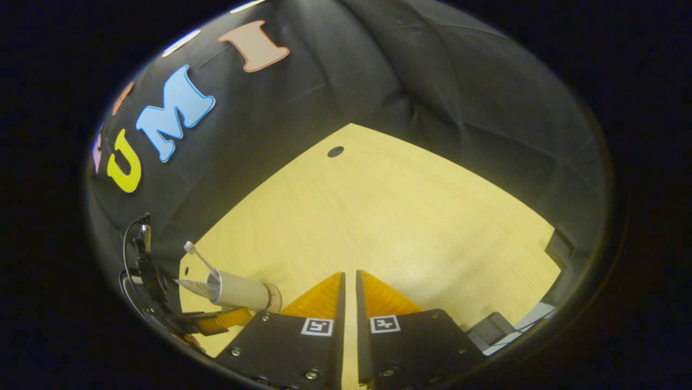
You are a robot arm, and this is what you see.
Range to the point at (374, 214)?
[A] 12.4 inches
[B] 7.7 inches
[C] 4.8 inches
A

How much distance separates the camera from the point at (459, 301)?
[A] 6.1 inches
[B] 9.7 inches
A

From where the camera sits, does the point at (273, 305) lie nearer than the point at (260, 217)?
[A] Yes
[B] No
A

